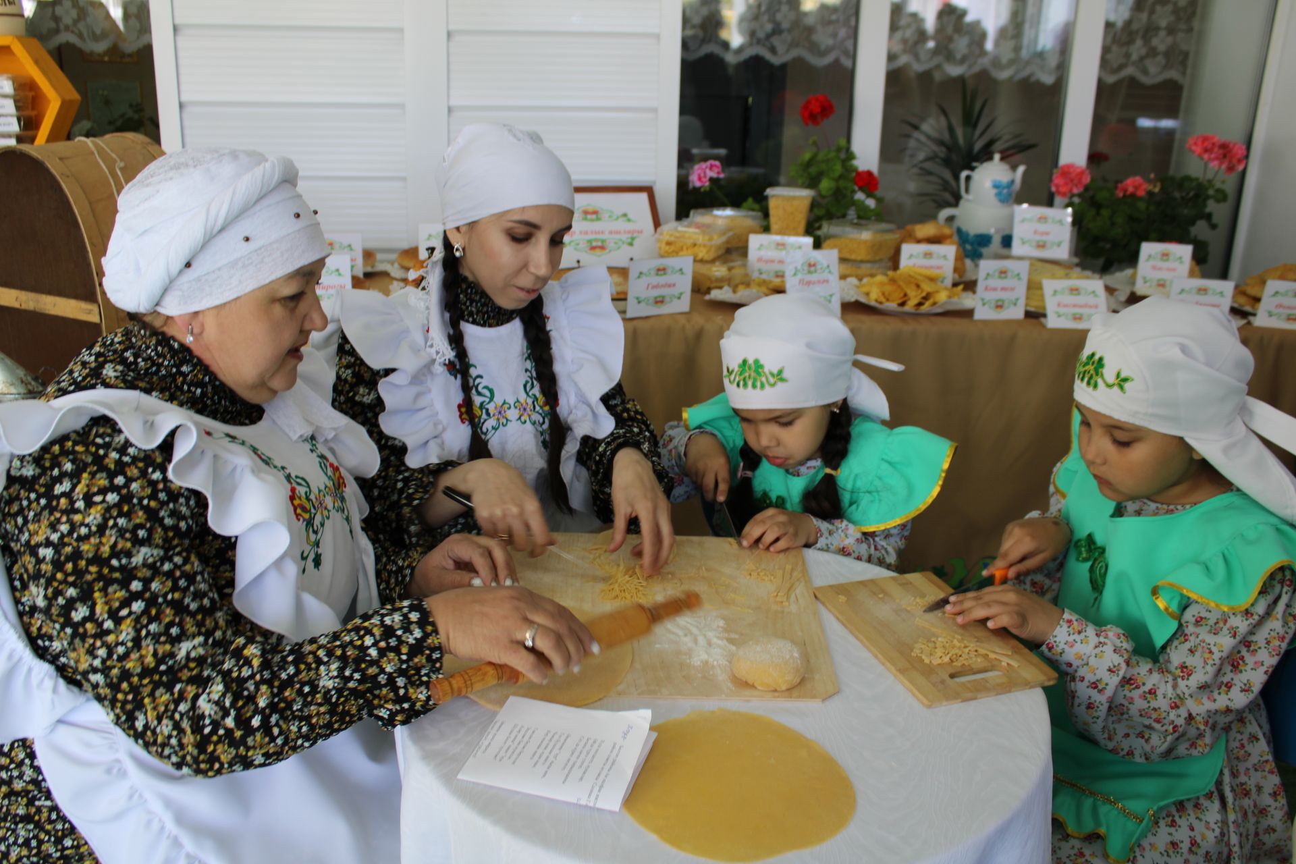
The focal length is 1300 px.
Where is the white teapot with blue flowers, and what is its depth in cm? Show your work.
Pixel: (985, 208)
Edges: (972, 259), (998, 154)
Size in pixels = √((998 − 972)² + (259 − 154)²) = 108 px
Actual size ≈ 23.2 cm
Distance from the camera = focal length × actual size / size in pixels = 1300 × 23.2 / 108 = 279.3 cm
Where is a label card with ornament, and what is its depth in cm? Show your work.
Pixel: (611, 227)
Edges: (563, 254), (655, 201)
Size in pixels = √((655 − 563)² + (254 − 201)²) = 106 px
Actual size ≈ 22.2 cm
Distance from the camera = focal length × actual size / size in pixels = 1300 × 22.2 / 106 = 272.3 cm
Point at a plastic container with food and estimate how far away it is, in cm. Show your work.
Pixel: (859, 239)
Edges: (819, 233), (898, 244)
Size in pixels = √((898 − 819)² + (244 − 233)²) = 80 px
Actual size ≈ 16.2 cm
Distance from the camera = focal length × actual size / size in pixels = 1300 × 16.2 / 80 = 263.2 cm
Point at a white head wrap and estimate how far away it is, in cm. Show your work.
Pixel: (208, 231)
Edges: (104, 267), (304, 200)
Size in pixels = √((304 − 104)² + (267 − 200)²) = 211 px
Actual size ≈ 22.2 cm
Distance from the camera = focal length × actual size / size in pixels = 1300 × 22.2 / 211 = 136.8 cm
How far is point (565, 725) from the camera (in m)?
1.297
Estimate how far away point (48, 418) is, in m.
1.270
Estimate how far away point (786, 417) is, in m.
1.765
